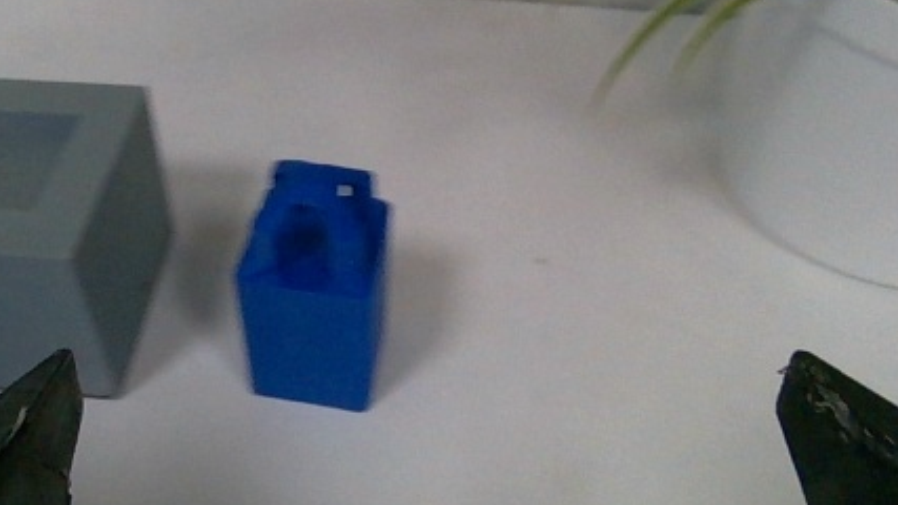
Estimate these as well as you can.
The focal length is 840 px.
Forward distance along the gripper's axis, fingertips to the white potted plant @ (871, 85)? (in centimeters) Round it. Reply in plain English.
To be level with the white potted plant @ (871, 85), the gripper must still advance 21 cm.

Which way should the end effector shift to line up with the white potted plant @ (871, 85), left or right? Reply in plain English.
The lateral correction needed for the white potted plant @ (871, 85) is to the right.

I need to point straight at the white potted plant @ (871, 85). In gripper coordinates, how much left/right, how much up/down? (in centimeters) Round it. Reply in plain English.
To line the gripper up with the white potted plant @ (871, 85) in its own frame, it should move 18 cm to the right and 5 cm down.

